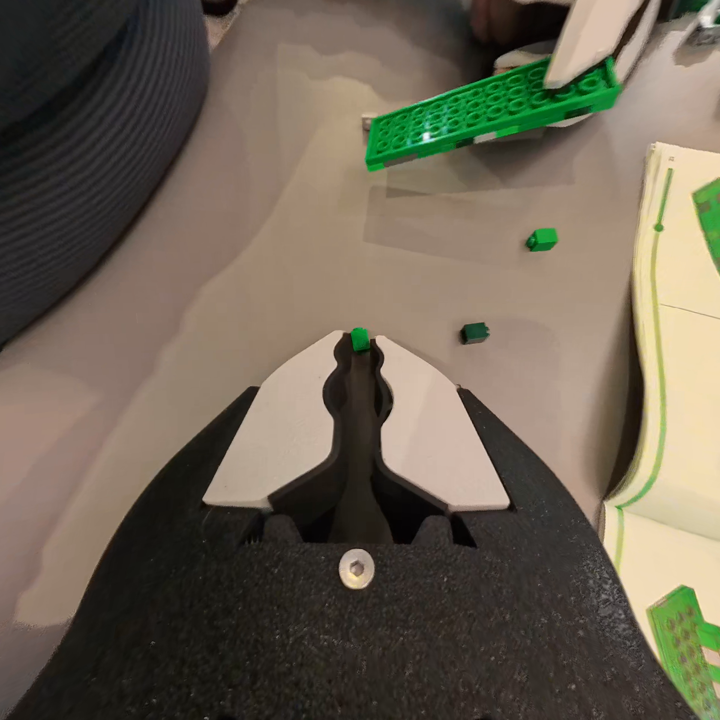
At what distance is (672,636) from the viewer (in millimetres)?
111

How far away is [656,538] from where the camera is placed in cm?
12.0

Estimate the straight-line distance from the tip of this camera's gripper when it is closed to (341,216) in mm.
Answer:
78

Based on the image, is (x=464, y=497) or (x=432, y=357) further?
(x=432, y=357)

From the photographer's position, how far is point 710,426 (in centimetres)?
11.5

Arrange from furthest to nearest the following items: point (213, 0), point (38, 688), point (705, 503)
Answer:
1. point (213, 0)
2. point (705, 503)
3. point (38, 688)

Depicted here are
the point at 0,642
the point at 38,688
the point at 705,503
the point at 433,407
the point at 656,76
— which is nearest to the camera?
the point at 38,688

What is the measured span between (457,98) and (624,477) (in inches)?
6.89

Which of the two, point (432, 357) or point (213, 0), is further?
point (213, 0)

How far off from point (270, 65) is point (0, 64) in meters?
0.156

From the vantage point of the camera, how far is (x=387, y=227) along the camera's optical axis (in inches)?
6.61

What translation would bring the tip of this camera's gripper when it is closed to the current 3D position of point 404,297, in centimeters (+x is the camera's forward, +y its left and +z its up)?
(1.4, -2.3, 2.3)

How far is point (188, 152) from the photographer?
0.193 meters

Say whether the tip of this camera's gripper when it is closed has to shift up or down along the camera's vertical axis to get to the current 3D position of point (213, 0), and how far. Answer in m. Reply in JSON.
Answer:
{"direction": "up", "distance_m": 0.252}

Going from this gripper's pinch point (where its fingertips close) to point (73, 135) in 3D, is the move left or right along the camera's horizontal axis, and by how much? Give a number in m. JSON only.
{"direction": "left", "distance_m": 0.130}

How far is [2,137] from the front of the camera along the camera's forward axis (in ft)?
0.388

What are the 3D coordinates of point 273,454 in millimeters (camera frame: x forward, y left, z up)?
(73, 21, -23)

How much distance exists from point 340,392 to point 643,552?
13.6 cm

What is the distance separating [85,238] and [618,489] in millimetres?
275

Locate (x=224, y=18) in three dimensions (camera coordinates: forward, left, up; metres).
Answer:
(0.220, 0.098, 0.248)

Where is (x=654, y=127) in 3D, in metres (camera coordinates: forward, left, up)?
(0.168, -0.164, 0.129)

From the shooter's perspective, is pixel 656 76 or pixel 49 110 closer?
pixel 49 110

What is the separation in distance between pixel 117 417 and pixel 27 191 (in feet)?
0.351

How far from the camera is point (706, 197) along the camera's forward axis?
0.154 metres

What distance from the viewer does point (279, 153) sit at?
187mm

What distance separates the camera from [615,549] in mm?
120

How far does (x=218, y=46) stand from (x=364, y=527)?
1.060ft
